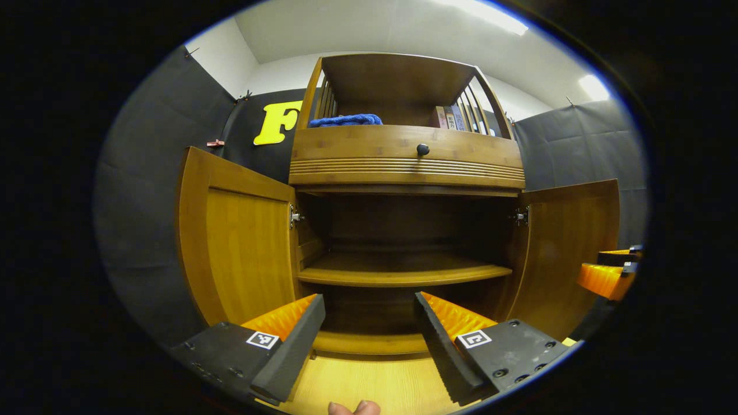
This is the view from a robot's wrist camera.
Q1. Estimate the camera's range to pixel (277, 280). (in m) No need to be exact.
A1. About 0.28 m from the camera.

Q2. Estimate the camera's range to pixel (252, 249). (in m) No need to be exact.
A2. About 0.21 m from the camera.

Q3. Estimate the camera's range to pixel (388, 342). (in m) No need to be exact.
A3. About 0.44 m from the camera.

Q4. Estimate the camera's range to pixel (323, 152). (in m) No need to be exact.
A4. About 0.38 m from the camera.

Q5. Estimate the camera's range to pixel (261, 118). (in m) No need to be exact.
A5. About 0.81 m from the camera.

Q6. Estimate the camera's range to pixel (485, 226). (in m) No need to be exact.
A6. About 0.54 m from the camera.

